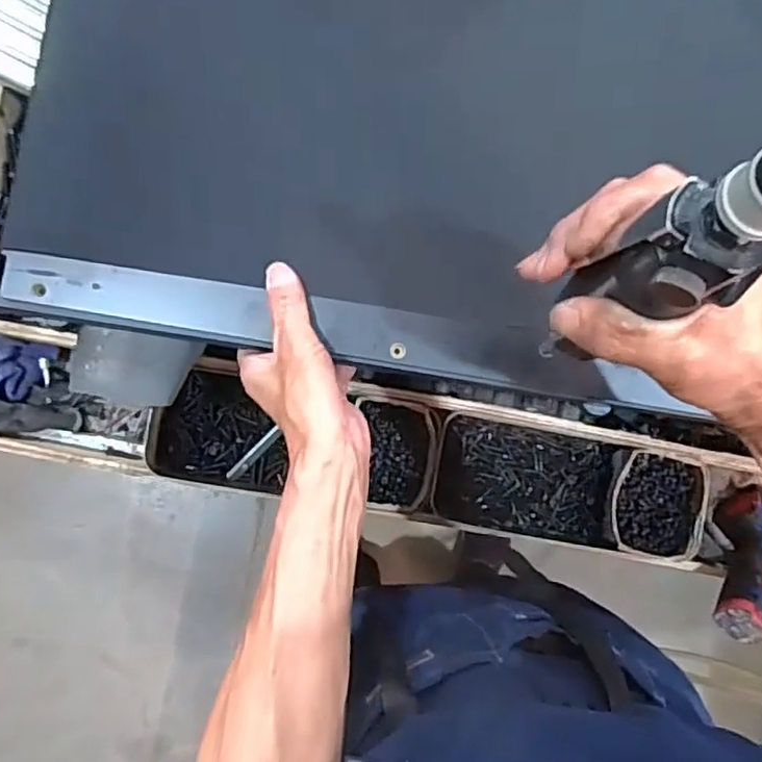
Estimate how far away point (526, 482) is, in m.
0.751
